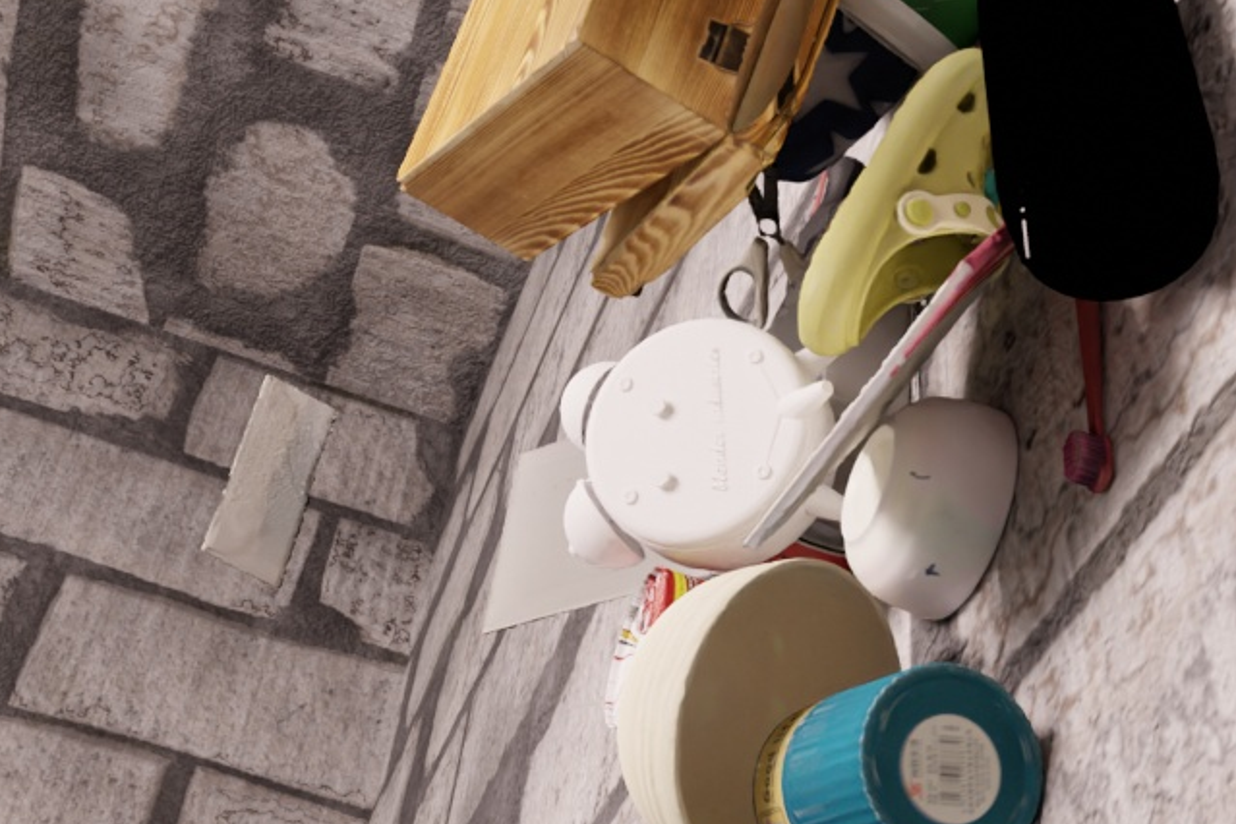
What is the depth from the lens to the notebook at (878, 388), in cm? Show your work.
Opposite edges: (1007, 230), (761, 546)
True size across the view ≈ 17.7 cm
Size in the image = √((1007 - 761)² + (546 - 230)²) = 400 px
Focal length ≈ 1770 px
Depth = focal length × true size / size in the image = 1770 × 17.7 / 400 = 78.3 cm
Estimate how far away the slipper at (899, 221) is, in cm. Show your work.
Opposite edges: (978, 50), (812, 353)
True size across the view ≈ 17.3 cm
Size in the image = √((978 - 812)² + (353 - 50)²) = 345 px
Depth = focal length × true size / size in the image = 1770 × 17.3 / 345 = 88.8 cm
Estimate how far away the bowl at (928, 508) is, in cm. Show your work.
Opposite edges: (928, 397), (928, 621)
True size across the view ≈ 10.6 cm
Size in the image = 621 - 397 = 224 px
Depth = focal length × true size / size in the image = 1770 × 10.6 / 224 = 83.8 cm
